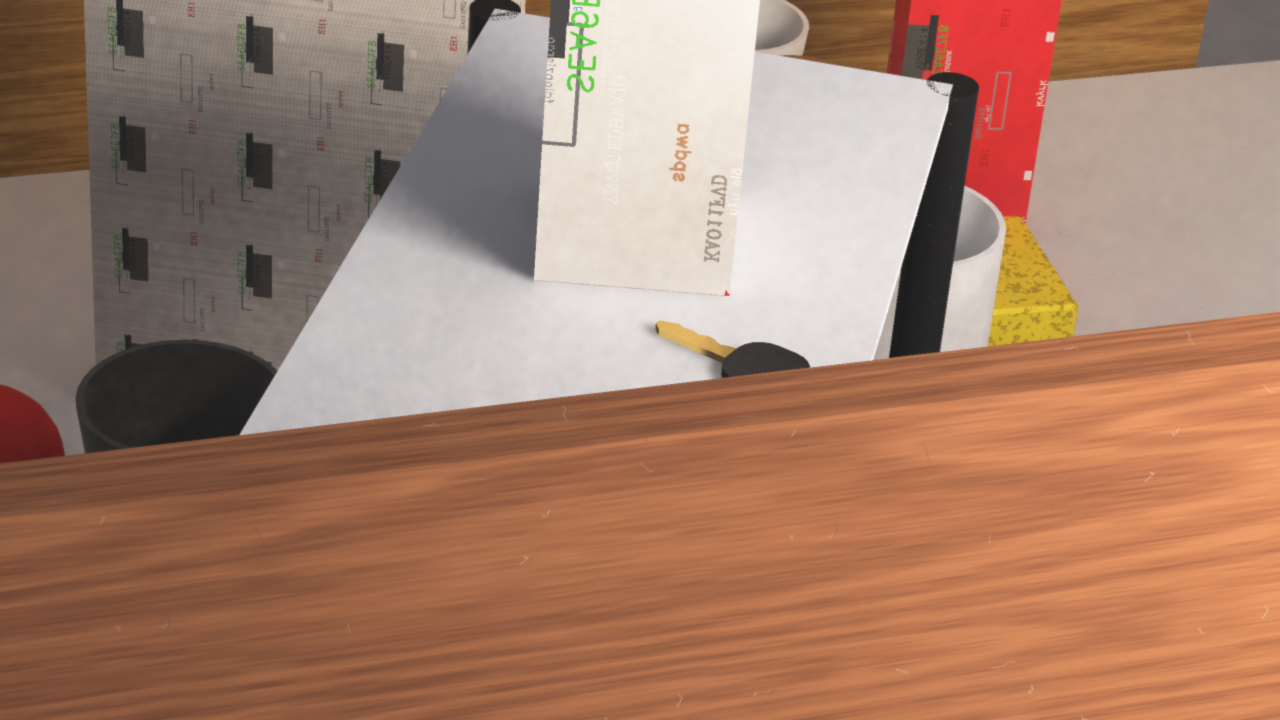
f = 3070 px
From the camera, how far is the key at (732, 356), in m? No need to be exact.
1.0m
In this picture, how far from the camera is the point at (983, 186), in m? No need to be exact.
1.6m
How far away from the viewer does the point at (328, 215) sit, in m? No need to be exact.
1.4m
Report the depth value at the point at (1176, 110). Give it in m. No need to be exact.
1.8m
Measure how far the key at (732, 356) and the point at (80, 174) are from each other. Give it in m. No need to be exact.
0.8m
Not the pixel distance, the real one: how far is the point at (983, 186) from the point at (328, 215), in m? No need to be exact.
0.4m
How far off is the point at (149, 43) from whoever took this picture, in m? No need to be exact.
1.4m
